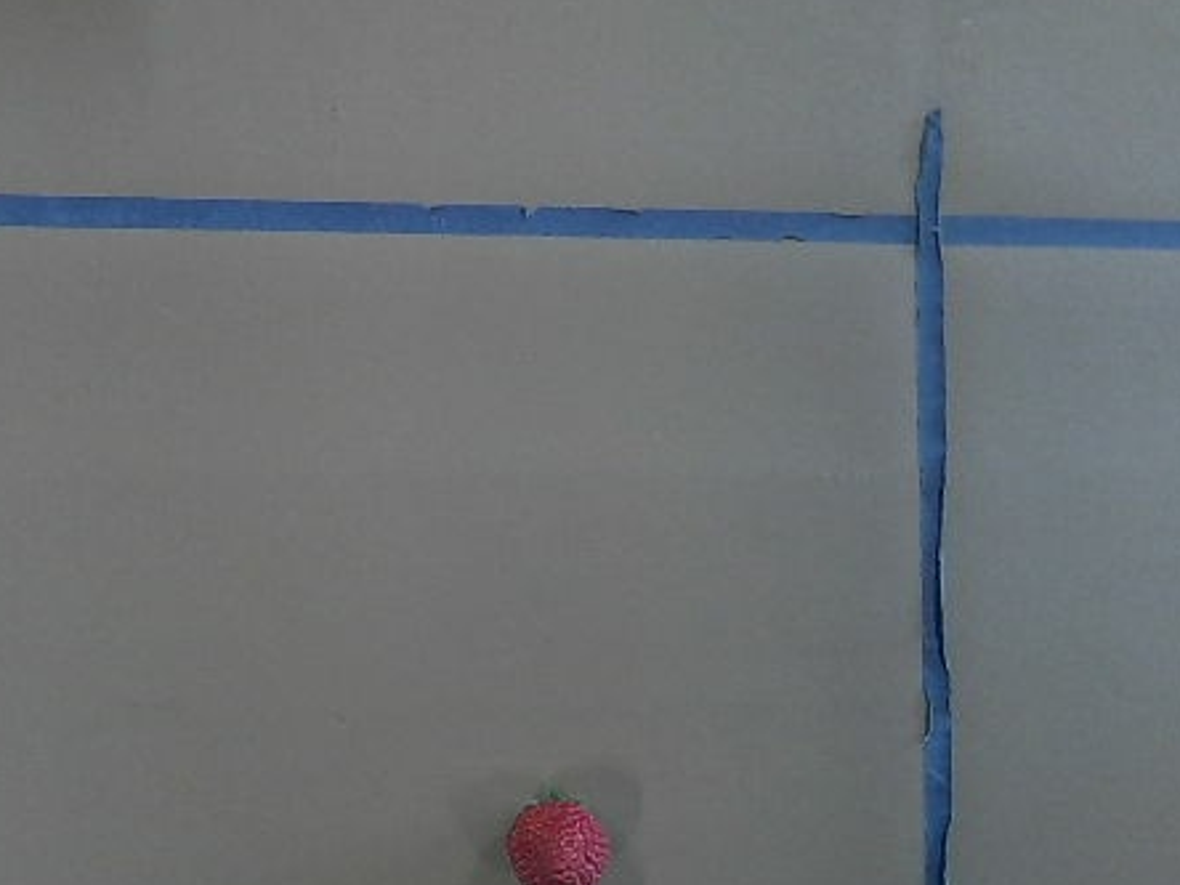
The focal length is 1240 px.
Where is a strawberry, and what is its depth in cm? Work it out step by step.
Location: (556, 843)
Edges: (524, 884), (591, 816)
Size in pixels = √((591 - 524)² + (884 - 816)²) = 95 px
True size ≈ 2.8 cm
Depth = focal length · true size / size in pixels = 1240 · 2.8 / 95 = 36.5 cm
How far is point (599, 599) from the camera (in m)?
0.39
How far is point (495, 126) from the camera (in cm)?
39.2
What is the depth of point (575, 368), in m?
0.39
